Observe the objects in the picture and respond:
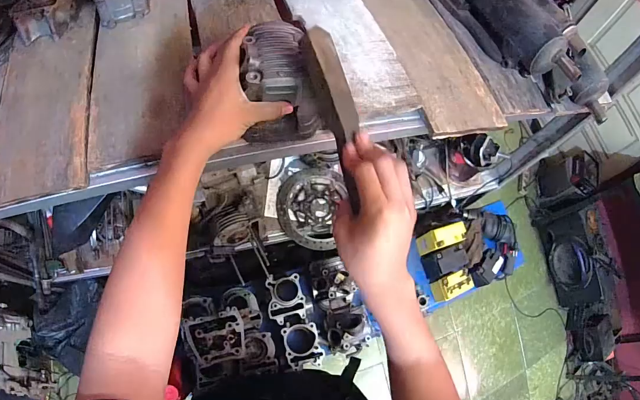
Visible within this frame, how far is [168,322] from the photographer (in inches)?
12.76

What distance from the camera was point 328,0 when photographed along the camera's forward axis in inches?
24.13

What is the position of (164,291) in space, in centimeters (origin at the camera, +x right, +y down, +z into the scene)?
(-15.1, 9.1, 32.6)

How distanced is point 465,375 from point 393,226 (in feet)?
5.157

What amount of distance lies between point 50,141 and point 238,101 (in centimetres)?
28.6

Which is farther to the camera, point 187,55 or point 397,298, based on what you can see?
point 187,55

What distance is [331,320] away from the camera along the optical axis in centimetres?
92.6

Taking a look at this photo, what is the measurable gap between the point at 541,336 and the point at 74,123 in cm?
218.0

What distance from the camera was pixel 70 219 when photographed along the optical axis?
0.713m

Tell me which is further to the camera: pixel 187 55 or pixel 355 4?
pixel 355 4

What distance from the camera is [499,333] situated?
1.594 metres

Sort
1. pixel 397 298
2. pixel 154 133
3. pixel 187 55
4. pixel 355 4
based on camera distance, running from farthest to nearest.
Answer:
pixel 355 4, pixel 187 55, pixel 154 133, pixel 397 298

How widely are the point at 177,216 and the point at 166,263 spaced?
0.171ft

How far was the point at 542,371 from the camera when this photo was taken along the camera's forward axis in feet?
5.097

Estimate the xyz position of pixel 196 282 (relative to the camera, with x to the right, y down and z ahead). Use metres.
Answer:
(-0.564, 0.385, 1.571)

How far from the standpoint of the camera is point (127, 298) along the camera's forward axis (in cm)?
29.6

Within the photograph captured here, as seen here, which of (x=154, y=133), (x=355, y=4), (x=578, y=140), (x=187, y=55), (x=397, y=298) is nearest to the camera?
(x=397, y=298)

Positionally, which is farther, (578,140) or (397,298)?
(578,140)

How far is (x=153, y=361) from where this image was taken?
295 mm

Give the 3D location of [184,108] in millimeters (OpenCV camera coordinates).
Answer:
(-186, -129, 468)

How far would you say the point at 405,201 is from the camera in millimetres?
350

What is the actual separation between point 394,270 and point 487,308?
1.586 metres

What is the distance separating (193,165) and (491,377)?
179.4 cm
